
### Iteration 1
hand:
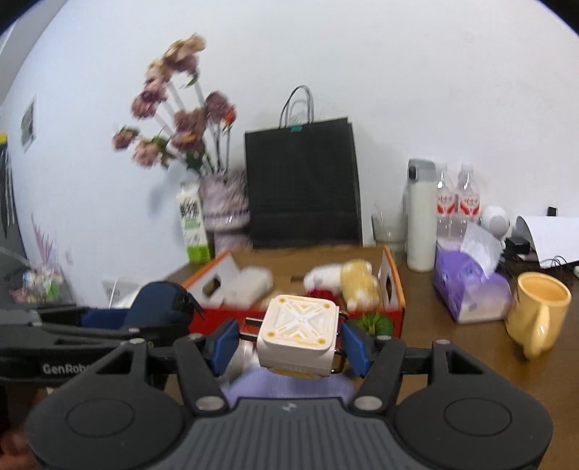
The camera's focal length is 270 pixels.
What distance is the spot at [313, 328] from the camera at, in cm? 13.5 centimetres

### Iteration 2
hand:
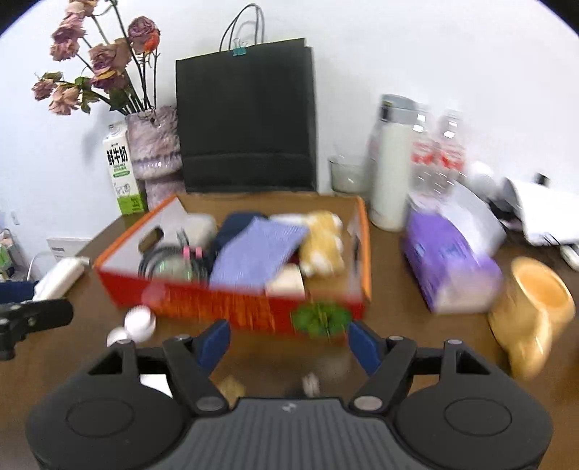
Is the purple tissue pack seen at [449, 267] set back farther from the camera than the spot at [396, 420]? yes

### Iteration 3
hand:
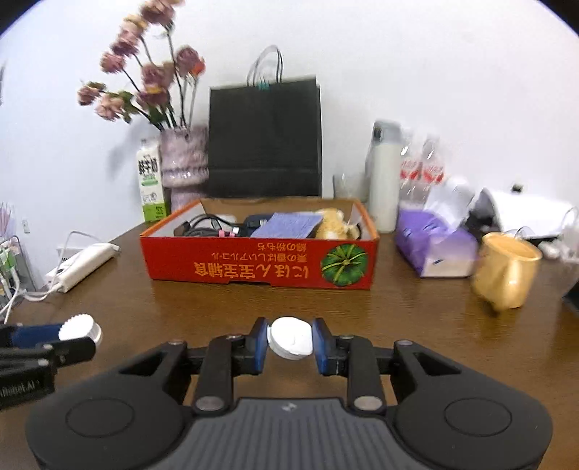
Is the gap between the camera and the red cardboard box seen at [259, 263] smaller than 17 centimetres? no
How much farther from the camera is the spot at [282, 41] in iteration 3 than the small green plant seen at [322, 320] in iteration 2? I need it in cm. 26.1 centimetres
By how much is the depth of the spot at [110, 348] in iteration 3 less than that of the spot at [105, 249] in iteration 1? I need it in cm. 83.0 centimetres
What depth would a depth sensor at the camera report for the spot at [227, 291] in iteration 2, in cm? 24.3 centimetres
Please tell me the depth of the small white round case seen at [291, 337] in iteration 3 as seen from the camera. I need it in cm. 13.8 centimetres
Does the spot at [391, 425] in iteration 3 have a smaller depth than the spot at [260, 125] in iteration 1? yes
